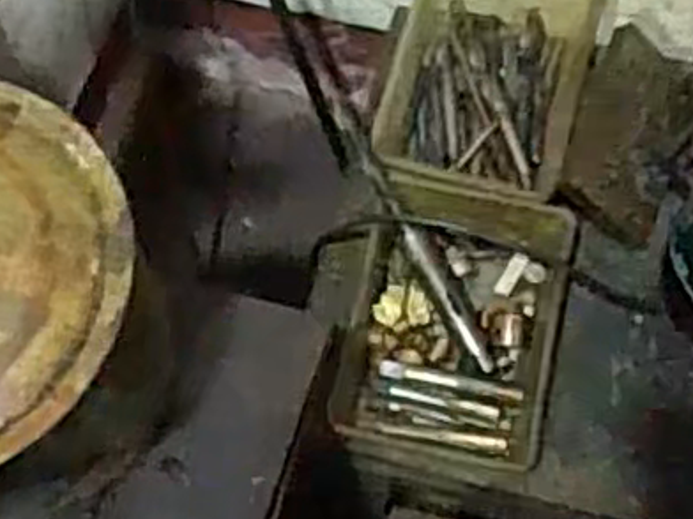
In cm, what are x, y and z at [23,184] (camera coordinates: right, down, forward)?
(-18.8, -4.3, 66.6)

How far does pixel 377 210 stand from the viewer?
3.422ft

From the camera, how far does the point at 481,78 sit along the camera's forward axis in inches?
45.77

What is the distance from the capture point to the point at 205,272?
5.365ft

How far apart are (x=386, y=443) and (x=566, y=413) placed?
0.18 metres

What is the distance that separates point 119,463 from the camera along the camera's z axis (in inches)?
30.86

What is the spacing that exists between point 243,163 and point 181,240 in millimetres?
151

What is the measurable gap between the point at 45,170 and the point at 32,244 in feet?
0.16

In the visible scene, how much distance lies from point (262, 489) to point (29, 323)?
22.8 cm

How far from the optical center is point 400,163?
1090mm

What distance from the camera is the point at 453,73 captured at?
3.802 feet

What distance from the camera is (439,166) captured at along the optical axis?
1115mm

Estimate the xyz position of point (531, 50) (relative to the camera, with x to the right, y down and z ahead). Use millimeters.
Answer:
(182, -206, 1174)

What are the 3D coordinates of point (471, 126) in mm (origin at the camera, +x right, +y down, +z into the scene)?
(121, -129, 1151)

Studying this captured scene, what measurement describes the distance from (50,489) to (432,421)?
0.36m

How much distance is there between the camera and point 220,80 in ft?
5.34

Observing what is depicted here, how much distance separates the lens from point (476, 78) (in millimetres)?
1161
